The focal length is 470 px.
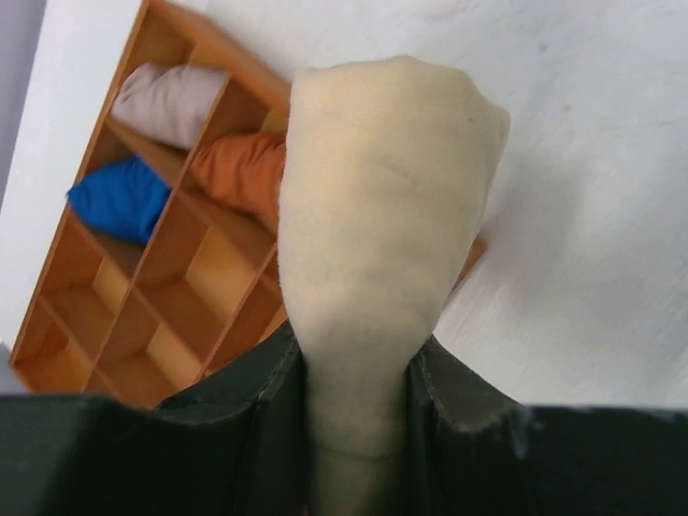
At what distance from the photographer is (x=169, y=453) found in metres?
0.047

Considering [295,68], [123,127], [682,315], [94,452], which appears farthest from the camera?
[123,127]

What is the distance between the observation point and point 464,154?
10.0 centimetres

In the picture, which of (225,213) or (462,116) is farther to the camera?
(225,213)

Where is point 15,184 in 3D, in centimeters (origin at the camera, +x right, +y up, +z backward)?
(-32.7, 7.3, -48.6)

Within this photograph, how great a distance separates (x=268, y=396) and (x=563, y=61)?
9.05 inches

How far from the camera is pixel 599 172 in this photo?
0.225 metres

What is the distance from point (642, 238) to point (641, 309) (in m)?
0.036

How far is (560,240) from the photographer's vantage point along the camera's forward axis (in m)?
0.238

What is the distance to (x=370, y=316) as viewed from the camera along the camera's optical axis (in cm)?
9.5

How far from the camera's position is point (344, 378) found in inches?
3.78

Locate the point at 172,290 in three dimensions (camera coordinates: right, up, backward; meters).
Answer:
(-0.128, -0.025, -0.358)

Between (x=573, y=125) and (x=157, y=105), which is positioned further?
(x=157, y=105)

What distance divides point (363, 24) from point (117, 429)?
0.948 ft

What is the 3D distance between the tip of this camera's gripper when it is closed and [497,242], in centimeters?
13.5

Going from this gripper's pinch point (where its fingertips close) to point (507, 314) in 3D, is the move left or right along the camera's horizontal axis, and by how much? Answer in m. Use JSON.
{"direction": "right", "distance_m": 0.087}

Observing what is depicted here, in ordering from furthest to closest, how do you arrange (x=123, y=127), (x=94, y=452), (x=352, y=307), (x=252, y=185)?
(x=123, y=127)
(x=252, y=185)
(x=352, y=307)
(x=94, y=452)

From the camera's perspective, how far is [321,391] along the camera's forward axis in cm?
9.9

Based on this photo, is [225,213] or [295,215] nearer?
[295,215]

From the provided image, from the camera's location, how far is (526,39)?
0.236m

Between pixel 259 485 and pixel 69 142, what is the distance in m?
0.456

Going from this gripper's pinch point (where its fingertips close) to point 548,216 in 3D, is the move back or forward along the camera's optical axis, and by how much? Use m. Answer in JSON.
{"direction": "forward", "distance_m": 0.090}

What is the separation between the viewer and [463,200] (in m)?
0.102

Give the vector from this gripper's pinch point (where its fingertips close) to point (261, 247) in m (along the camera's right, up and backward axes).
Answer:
(-0.058, 0.025, -0.152)

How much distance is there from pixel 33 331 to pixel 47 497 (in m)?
0.473

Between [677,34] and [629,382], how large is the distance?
169 millimetres

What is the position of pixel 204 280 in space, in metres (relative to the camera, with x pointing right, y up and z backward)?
(-0.105, -0.017, -0.362)
